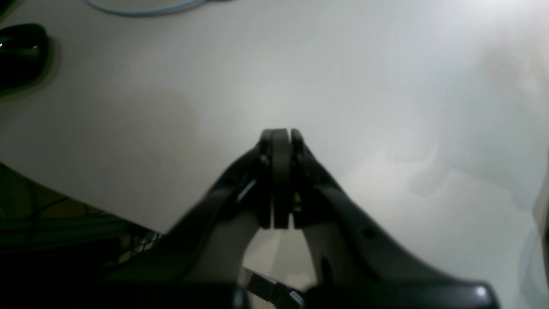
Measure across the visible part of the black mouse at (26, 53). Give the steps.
Physical size ≈ 6.9 cm
Endpoints: (26, 24), (26, 87)
Size in pixels = 87 − 24 = 63 px
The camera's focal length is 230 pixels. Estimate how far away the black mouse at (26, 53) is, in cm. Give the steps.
Depth = focal length × physical size ÷ size in pixels = 230 × 6.9 ÷ 63 = 25.2 cm
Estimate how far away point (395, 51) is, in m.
0.215
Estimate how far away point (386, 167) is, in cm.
19.2
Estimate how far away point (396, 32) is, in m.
0.219
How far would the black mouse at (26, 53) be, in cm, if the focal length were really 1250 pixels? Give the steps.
Depth = focal length × physical size ÷ size in pixels = 1250 × 6.9 ÷ 63 = 136.9 cm
